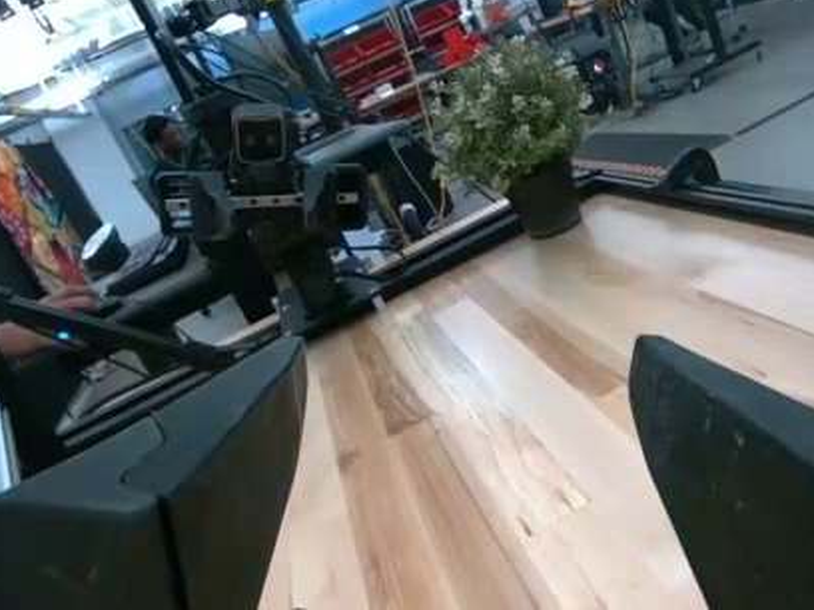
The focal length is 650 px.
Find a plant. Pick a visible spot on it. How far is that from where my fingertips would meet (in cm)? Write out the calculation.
Where the fingertips would meet: pixel (467, 364), depth: about 10.9 cm
Plant: pixel (507, 122), depth: about 68.4 cm
Ahead = object depth - fingertip depth = 68.4 - 10.9 = 57.5 cm
Right of the fingertips: about 9.9 cm
Down from the fingertips: about -15.8 cm
Total distance = sqrt(ahead^2 + right^2 + down^2) = sqrt(57.5^2 + 9.9^2 + (-15.8)^2) = 60.4 cm
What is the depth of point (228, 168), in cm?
61.9
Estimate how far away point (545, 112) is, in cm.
68.5
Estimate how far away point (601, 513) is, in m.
0.313
